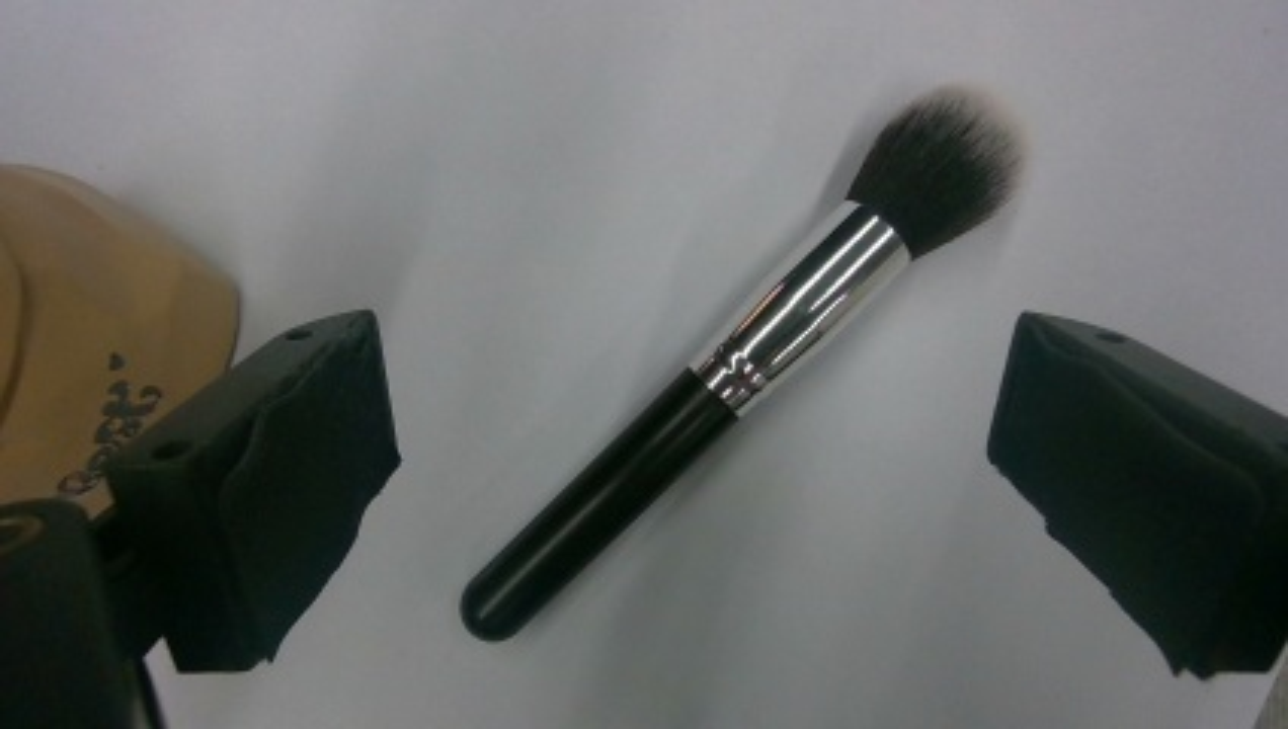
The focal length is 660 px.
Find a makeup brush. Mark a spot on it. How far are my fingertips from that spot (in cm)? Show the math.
Where the fingertips would meet: at (703, 376), depth ≈ 11.2 cm
Makeup brush: at (931, 186), depth ≈ 13.5 cm
Ahead = object depth - fingertip depth = 13.5 - 11.2 = 2.3 cm
Right of the fingertips ≈ 4.9 cm
Down from the fingertips ≈ -3.9 cm
Total distance = sqrt(ahead^2 + right^2 + down^2) = sqrt(2.3^2 + 4.9^2 + (-3.9)^2) = 6.7 cm
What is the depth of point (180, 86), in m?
0.16
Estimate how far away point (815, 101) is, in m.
0.16
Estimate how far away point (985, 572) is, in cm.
15.7
